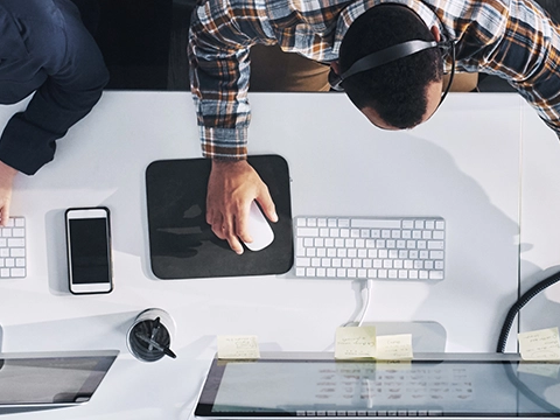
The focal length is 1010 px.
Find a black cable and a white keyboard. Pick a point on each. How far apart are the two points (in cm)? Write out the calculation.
Black cable: at (541, 288), depth ≈ 174.2 cm
White keyboard: at (370, 249), depth ≈ 172.4 cm
Difference across the image ≈ 30.5 cm
Depth difference = 174.2 - 172.4 = 1.8 cm
Straight-line distance = √(difference across the image² + depth difference²) = √(30.5² + 1.8²) = 30.6 cm
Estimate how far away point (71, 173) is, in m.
1.699
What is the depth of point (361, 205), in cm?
171.7
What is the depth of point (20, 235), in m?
1.715
